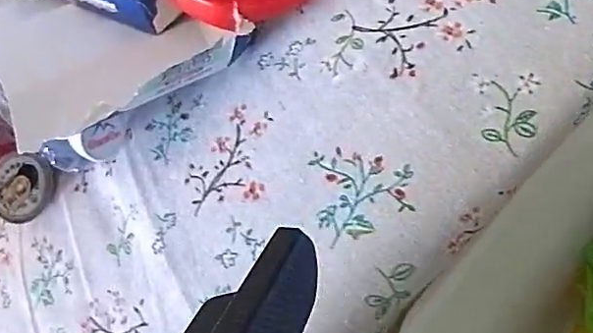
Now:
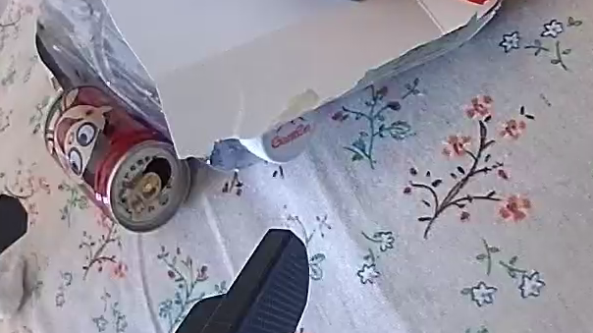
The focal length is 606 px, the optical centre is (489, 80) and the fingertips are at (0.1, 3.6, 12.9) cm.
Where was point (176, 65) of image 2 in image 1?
[20, 88]
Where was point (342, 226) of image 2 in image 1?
[144, 210]
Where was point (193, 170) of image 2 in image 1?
[56, 174]
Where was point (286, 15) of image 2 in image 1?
[106, 47]
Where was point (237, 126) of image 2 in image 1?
[59, 130]
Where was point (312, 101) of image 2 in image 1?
[106, 110]
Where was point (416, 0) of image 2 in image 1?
[201, 31]
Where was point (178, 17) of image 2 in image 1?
[33, 52]
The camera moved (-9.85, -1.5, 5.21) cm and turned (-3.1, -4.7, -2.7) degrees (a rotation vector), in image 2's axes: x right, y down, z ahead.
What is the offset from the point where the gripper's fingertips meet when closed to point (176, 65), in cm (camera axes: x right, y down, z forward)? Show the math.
In image 1: (20, 88)
Lens distortion: too large to triangulate
Depth ≈ 21.1 cm
Right of the camera ≈ -12.1 cm
Down from the camera ≈ -0.6 cm
Offset = (right, down, depth) − fingertips = (-12.1, -0.6, 21.1) − (0.1, 3.6, 12.9) = (-12.2, -4.2, 8.2) cm
Between the fingers? no
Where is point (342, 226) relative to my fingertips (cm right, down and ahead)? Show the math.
In image 1: (144, 210)
Lens distortion: too large to triangulate
Depth ≈ 23.8 cm
Right of the camera ≈ -6.0 cm
Down from the camera ≈ 6.0 cm
Offset = (right, down, depth) − fingertips = (-6.0, 6.0, 23.8) − (0.1, 3.6, 12.9) = (-6.1, 2.4, 10.9) cm
Between the fingers? no
